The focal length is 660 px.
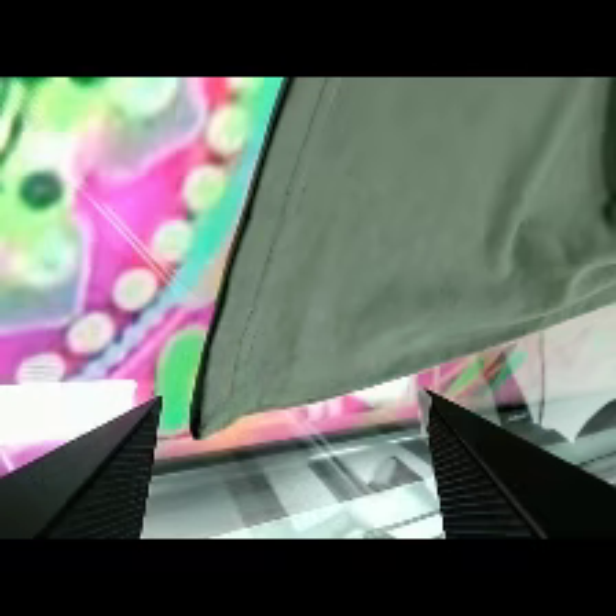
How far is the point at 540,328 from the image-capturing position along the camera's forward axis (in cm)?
36.3

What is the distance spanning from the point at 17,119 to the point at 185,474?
16.3 cm

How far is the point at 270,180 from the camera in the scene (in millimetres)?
203

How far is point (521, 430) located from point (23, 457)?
1.208 feet

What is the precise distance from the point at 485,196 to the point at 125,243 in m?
0.154

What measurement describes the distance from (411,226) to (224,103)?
0.100 meters

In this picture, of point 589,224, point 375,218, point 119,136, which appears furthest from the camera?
point 589,224

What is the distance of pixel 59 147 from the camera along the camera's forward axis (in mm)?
166

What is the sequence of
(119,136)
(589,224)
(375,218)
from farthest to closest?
(589,224) > (375,218) > (119,136)

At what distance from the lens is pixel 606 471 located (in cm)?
67.2

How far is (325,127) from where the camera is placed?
204mm

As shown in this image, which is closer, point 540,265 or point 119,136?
point 119,136

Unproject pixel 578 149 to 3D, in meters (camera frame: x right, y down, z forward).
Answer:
(0.131, -0.076, 0.296)

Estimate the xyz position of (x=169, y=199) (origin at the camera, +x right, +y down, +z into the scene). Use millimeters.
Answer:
(-34, -35, 193)

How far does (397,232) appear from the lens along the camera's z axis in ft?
0.830

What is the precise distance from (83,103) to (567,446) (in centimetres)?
51.7

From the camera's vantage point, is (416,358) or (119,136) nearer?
(119,136)

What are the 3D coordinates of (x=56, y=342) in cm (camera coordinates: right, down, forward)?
(-7.0, 0.7, 20.1)

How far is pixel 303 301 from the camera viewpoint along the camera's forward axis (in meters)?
0.244

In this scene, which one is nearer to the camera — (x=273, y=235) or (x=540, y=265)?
(x=273, y=235)

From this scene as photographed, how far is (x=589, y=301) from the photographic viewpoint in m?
0.383

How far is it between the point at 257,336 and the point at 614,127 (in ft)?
0.649

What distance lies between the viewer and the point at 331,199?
0.730ft
